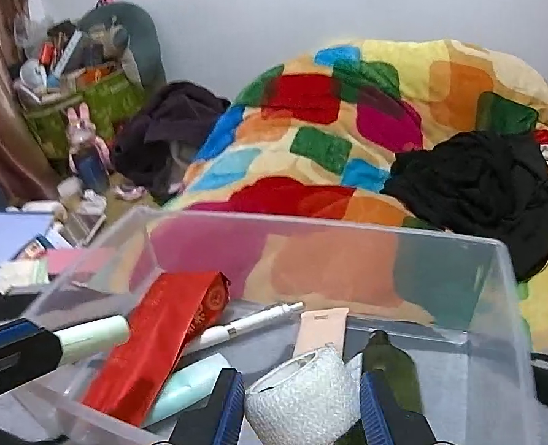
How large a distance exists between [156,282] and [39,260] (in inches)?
23.02

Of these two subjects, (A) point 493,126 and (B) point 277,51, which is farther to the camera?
(B) point 277,51

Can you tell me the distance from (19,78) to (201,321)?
2.035m

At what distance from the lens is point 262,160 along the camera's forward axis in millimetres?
627

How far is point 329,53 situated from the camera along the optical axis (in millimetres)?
793

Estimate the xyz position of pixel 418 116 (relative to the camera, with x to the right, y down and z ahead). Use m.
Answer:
(0.288, -0.225, 0.716)

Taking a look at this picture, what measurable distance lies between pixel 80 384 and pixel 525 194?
0.630m

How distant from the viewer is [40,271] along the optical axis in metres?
0.674

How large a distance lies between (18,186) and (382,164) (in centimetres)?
169.1

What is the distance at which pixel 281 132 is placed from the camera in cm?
68.7

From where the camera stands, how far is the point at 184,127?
0.896 meters

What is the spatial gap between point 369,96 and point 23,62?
1.905 meters

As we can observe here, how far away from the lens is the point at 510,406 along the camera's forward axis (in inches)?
4.66

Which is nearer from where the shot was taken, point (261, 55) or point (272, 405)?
point (272, 405)

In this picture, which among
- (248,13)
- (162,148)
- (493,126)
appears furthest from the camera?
(248,13)

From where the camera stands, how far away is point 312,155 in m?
0.641

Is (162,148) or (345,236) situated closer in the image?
(345,236)

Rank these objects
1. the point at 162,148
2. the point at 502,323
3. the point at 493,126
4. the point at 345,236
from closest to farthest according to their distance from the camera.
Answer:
the point at 502,323, the point at 345,236, the point at 493,126, the point at 162,148

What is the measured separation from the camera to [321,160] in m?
0.639

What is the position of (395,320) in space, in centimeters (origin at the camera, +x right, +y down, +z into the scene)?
(8.3, 6.5, 24.2)

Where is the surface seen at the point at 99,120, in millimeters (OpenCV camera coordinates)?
(-769, -478, 1526)

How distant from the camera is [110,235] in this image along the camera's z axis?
9.81 inches

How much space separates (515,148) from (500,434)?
628 millimetres
